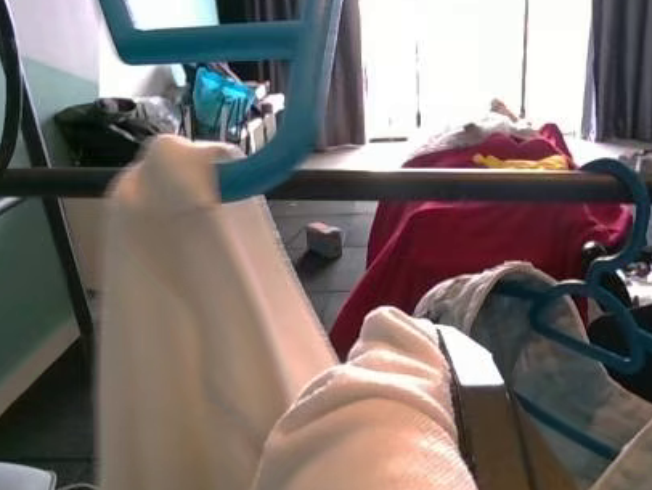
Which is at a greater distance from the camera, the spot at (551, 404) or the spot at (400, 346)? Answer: Probably the spot at (551, 404).
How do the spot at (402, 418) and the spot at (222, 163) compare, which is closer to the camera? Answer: The spot at (402, 418), it seems.
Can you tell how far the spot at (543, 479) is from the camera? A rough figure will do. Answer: About 3 inches.
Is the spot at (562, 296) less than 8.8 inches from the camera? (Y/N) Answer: N.
